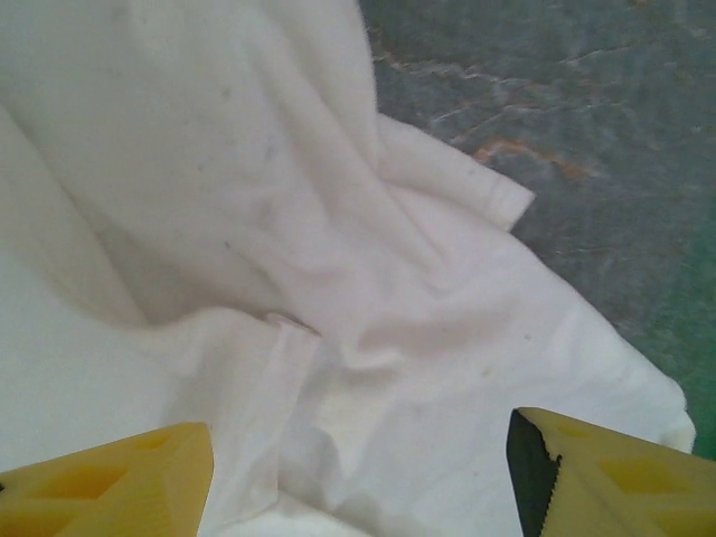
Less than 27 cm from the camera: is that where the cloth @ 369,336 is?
yep

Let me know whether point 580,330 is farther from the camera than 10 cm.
yep

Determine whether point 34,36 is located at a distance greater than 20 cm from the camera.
nope

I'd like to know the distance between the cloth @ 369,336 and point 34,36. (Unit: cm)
15.8 cm

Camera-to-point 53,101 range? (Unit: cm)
Maybe 12.7 cm.

